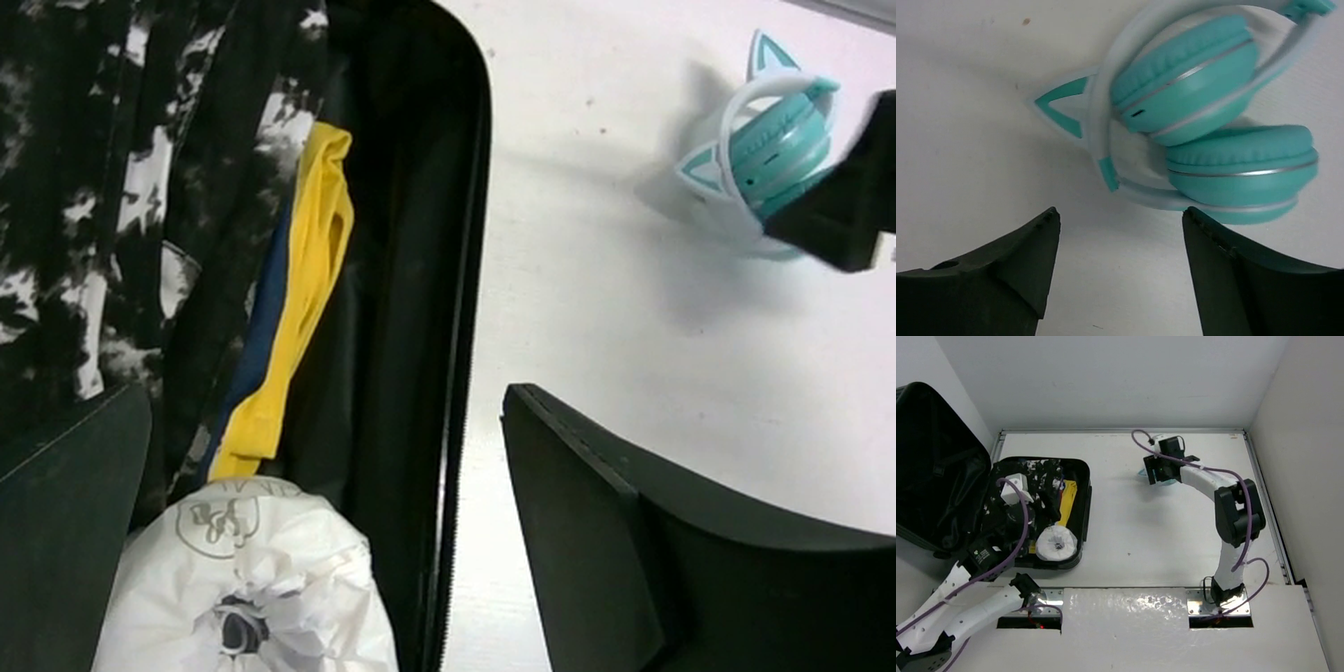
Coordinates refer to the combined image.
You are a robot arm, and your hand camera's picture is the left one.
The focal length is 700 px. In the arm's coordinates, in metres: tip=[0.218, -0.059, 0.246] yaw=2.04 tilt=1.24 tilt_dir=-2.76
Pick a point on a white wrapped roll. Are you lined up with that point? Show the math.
White wrapped roll: pixel (244, 618)
Spot straight below the gripper: (259, 480)
Error right in the image ≈ 0.000 m
Error up in the image ≈ -0.054 m
Image right, in the arm's axes = (cos(yaw), sin(yaw)) = (cos(2.04), sin(2.04)) = (-0.452, 0.892)
Image up, in the arm's axes = (-sin(yaw), cos(yaw)) = (-0.892, -0.452)
Move = error right × image right + error up × image up = 0.000 × (-0.452, 0.892) + (-0.054) × (-0.892, -0.452) = (0.048, 0.024) m
New position = tip + move = (0.218, -0.059) + (0.048, 0.024) = (0.266, -0.035) m
Distance to move = √(0.048² + 0.024²) = 0.054 m
Lined up (within 0.02 m)? 0.054 ≥ 0.02, so no
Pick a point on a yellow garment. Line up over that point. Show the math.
Yellow garment: pixel (302, 295)
Spot straight below the gripper: (259, 480)
Error right in the image ≈ 0.027 m
Error up in the image ≈ 0.111 m
Image right, in the arm's axes = (cos(yaw), sin(yaw)) = (cos(2.04), sin(2.04)) = (-0.452, 0.892)
Image up, in the arm's axes = (-sin(yaw), cos(yaw)) = (-0.892, -0.452)
Move = error right × image right + error up × image up = 0.027 × (-0.452, 0.892) + 0.111 × (-0.892, -0.452) = (-0.111, -0.026) m
New position = tip + move = (0.218, -0.059) + (-0.111, -0.026) = (0.107, -0.085) m
Distance to move = √((-0.111)² + (-0.026)²) = 0.114 m
Lined up before the move (within 0.02 m)? 0.114 ≥ 0.02, so no
